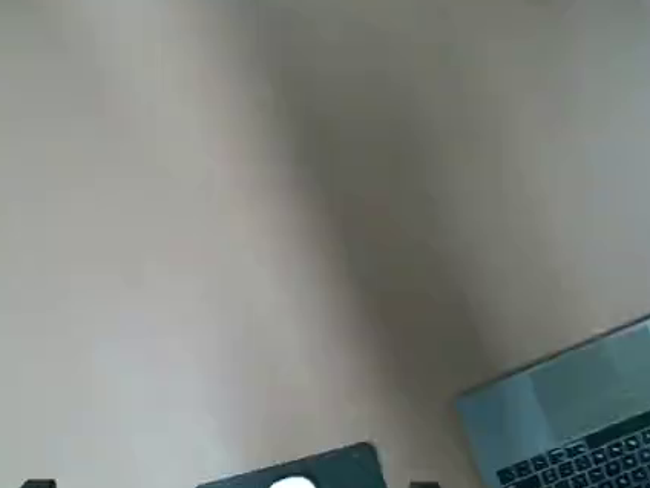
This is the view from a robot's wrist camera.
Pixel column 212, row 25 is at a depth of sixty-two centimetres.
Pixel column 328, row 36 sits sixty-three centimetres from the camera.
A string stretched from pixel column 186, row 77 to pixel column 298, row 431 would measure thirty-nine centimetres.
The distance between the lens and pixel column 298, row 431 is sixty-three centimetres.
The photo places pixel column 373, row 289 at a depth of sixty-four centimetres.
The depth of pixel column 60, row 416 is sixty-two centimetres.
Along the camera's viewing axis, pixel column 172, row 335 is sixty-two centimetres out.
